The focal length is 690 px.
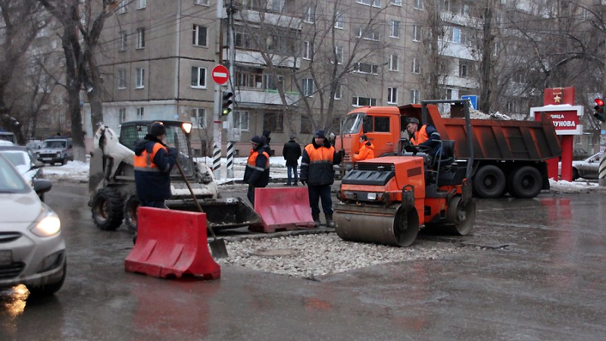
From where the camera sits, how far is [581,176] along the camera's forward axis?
33.6m

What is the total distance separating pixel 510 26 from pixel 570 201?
1539cm

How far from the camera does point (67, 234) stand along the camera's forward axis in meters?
12.0

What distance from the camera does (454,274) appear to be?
9.13 m

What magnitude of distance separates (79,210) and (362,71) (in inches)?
1157

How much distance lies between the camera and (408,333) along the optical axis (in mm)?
6312

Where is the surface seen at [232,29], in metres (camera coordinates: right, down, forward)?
(-2.74, -5.46, 26.80)

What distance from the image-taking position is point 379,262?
981 centimetres

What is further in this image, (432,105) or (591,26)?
(591,26)

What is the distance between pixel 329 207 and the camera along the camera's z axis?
43.6 feet

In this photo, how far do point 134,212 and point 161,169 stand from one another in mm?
3019

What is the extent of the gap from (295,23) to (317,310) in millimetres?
35005

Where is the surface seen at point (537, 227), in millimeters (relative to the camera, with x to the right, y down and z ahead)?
(4936, 1204, 14586)

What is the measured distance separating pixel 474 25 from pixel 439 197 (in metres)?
26.7

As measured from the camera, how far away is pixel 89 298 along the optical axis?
720 centimetres

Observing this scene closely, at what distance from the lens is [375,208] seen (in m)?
10.9

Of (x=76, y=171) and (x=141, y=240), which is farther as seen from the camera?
(x=76, y=171)

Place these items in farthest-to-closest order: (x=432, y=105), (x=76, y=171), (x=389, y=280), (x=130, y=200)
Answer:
(x=76, y=171)
(x=432, y=105)
(x=130, y=200)
(x=389, y=280)

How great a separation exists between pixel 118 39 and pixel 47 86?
19.0ft

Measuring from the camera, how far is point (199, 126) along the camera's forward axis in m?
46.3

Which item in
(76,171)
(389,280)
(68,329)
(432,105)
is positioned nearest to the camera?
(68,329)

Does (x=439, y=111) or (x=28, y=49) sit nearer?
(x=439, y=111)

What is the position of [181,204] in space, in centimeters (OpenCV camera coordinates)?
(-205, 58, 1166)
